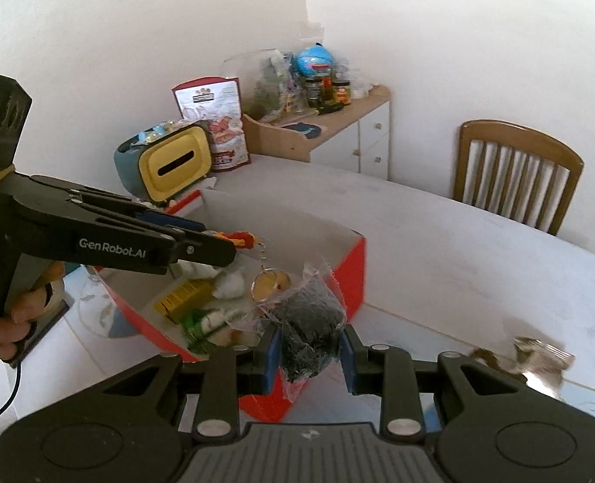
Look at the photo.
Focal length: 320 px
Query: Point to a round charm.
Result: 270,283
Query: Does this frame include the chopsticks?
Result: No
